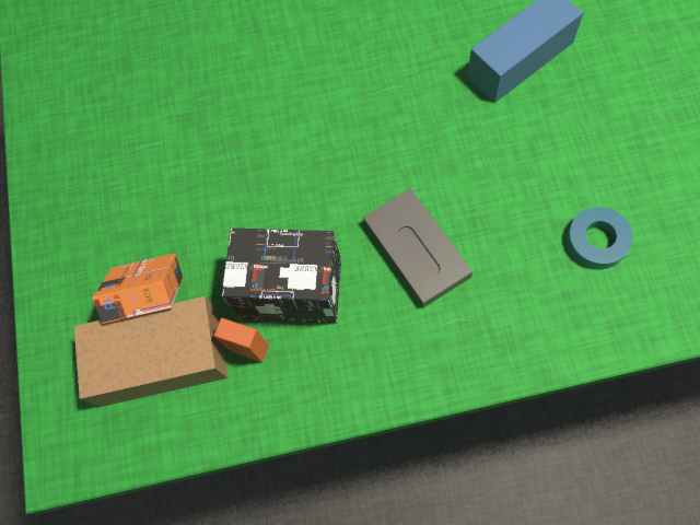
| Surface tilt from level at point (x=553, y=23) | 0° |
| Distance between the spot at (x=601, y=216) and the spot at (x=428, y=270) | 19.4 centimeters |
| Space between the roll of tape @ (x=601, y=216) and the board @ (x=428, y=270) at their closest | 11.0 centimeters |
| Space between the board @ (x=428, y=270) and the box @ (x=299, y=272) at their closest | 4.4 centimeters |
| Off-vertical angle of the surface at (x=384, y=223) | 90° |
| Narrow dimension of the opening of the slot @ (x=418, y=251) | 1.9 centimeters |
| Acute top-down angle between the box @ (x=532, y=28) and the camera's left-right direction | 39° |
